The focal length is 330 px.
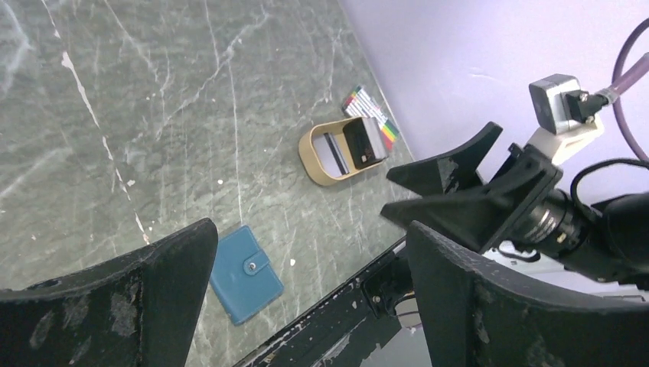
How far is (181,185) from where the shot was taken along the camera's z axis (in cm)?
43.2

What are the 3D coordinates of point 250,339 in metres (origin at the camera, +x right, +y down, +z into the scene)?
(-0.095, 0.199, 0.426)

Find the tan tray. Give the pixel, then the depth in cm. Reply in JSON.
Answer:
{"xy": [310, 157], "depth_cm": 55.3}

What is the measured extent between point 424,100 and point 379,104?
114 mm

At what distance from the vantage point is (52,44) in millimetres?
388

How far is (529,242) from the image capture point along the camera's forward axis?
0.285m

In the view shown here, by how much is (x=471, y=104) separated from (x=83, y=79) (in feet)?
2.305

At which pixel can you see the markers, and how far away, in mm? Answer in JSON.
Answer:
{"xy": [366, 102], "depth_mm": 735}

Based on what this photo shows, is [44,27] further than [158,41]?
No

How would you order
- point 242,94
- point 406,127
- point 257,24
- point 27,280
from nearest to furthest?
point 27,280
point 242,94
point 257,24
point 406,127

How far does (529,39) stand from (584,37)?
0.275ft

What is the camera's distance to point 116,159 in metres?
0.394

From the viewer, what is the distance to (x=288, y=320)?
1.529 ft

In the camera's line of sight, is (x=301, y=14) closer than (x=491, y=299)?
No

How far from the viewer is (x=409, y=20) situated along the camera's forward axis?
765mm

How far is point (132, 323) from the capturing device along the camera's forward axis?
0.084 meters

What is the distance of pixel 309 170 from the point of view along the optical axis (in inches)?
22.19

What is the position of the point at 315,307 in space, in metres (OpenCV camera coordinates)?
(-0.012, 0.188, 0.507)

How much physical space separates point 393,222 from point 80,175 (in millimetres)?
344
